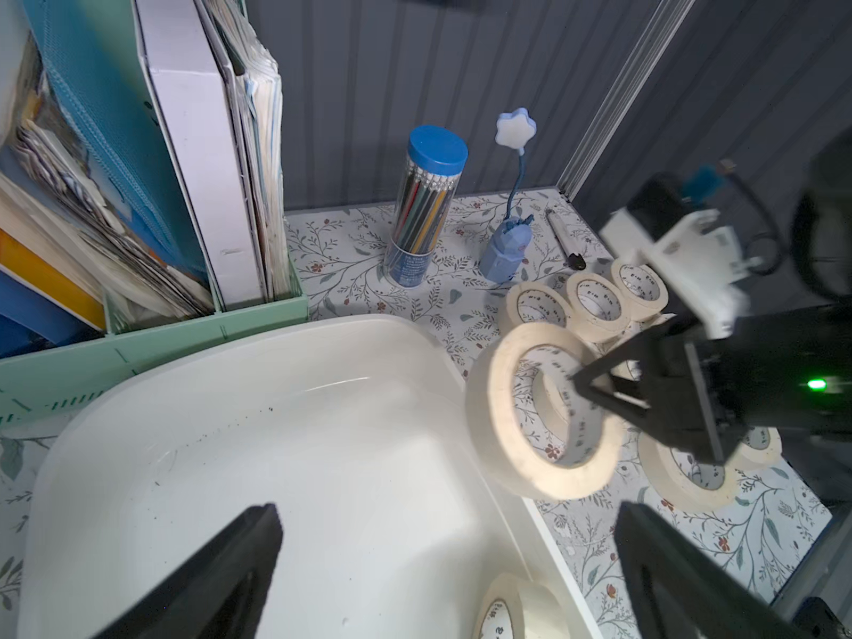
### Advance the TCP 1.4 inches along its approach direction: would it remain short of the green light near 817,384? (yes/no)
Yes.

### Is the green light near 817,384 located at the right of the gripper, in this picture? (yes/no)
Yes.

